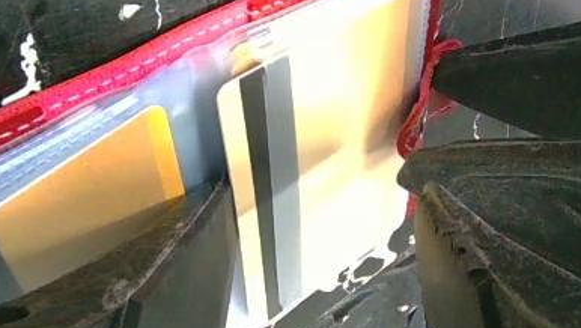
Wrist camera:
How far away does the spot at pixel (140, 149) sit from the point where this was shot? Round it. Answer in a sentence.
Its depth is about 12 cm.
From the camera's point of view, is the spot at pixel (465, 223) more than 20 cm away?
No
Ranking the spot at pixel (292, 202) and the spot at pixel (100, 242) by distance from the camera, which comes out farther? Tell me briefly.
The spot at pixel (292, 202), by depth.
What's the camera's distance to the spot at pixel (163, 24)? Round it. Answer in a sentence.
That's 12 cm.
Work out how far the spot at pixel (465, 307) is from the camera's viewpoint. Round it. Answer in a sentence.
The depth is 9 cm.
